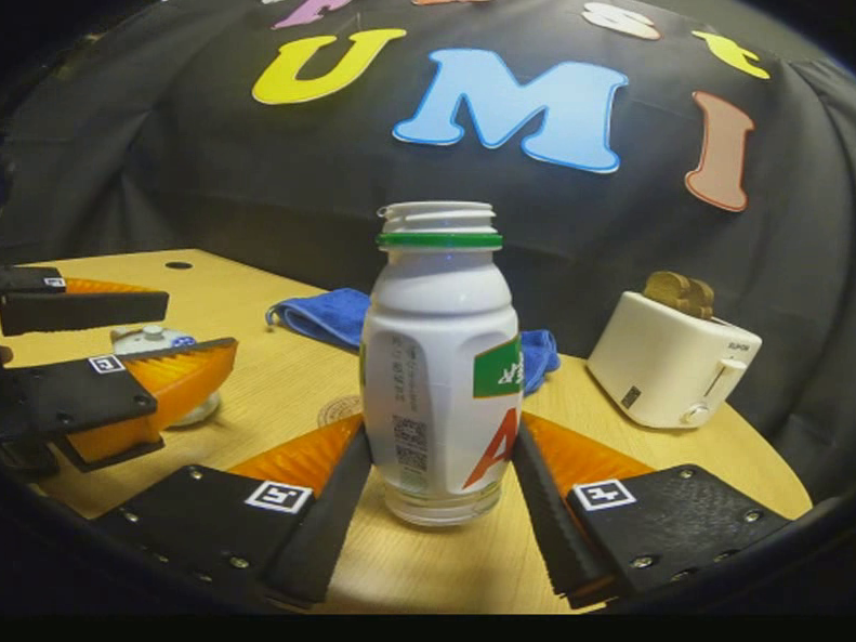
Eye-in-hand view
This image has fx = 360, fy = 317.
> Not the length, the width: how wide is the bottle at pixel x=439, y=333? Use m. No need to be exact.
0.05m.
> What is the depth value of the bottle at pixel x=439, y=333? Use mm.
97mm.
